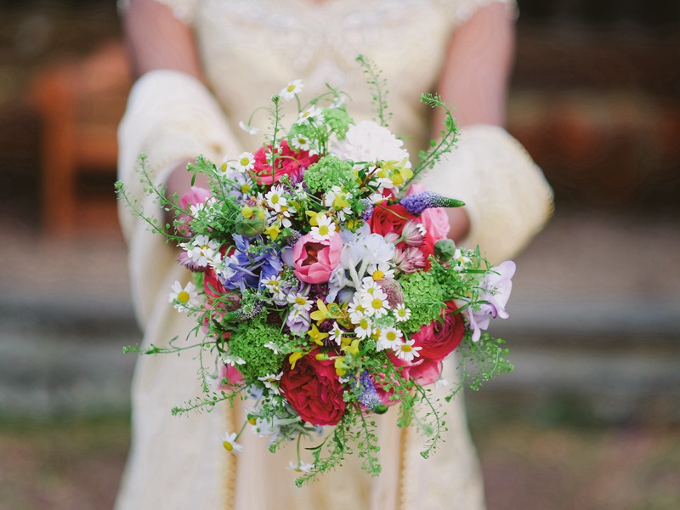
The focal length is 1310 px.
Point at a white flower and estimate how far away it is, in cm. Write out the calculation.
Position in the image: (371, 144)
Edge pixels: (332, 147), (407, 151)
Size in the image = sqrt((407 - 332)**2 + (151 - 147)**2) = 75 px
True size ~ 6.7 cm
Depth = focal length * true size / size in the image = 1310 * 6.7 / 75 = 117.0 cm
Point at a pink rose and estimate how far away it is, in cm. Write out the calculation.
Position in the image: (314, 390)
Edge pixels: (297, 360), (333, 424)
Size in the image = sqrt((333 - 297)**2 + (424 - 360)**2) = 73 px
True size ~ 6.4 cm
Depth = focal length * true size / size in the image = 1310 * 6.4 / 73 = 114.8 cm
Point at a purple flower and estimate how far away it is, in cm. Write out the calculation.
Position in the image: (492, 297)
Edge pixels: (473, 341), (510, 260)
Size in the image = sqrt((510 - 473)**2 + (341 - 260)**2) = 89 px
True size ~ 7.8 cm
Depth = focal length * true size / size in the image = 1310 * 7.8 / 89 = 114.8 cm
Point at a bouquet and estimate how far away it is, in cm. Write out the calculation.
Position in the image: (327, 282)
Edge pixels: (266, 109), (378, 473)
Size in the image = sqrt((378 - 266)**2 + (473 - 109)**2) = 381 px
True size ~ 33.3 cm
Depth = focal length * true size / size in the image = 1310 * 33.3 / 381 = 114.5 cm
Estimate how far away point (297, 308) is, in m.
1.12
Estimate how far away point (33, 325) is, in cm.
289.7
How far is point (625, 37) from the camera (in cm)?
395.4
